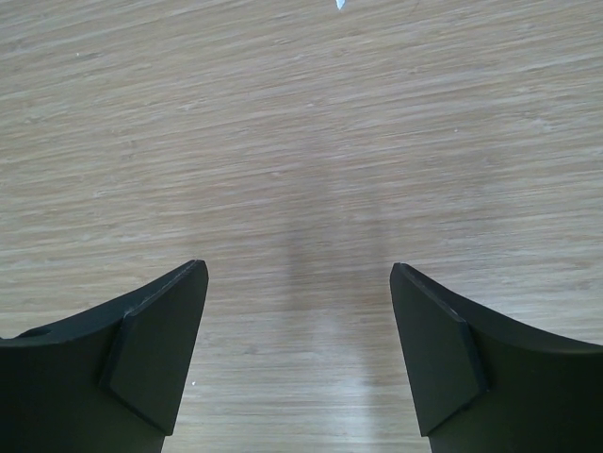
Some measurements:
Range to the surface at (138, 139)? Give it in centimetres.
Maybe 30.4 cm.
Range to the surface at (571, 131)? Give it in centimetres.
Maybe 23.1 cm.
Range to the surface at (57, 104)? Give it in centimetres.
Maybe 33.0 cm.
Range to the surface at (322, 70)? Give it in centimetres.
Maybe 27.5 cm.
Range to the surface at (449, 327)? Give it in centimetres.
Maybe 9.1 cm.
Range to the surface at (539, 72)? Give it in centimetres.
Maybe 24.1 cm.
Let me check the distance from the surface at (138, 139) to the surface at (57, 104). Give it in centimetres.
Roughly 9.6 cm.
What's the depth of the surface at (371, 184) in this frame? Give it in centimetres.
That's 25.5 cm.
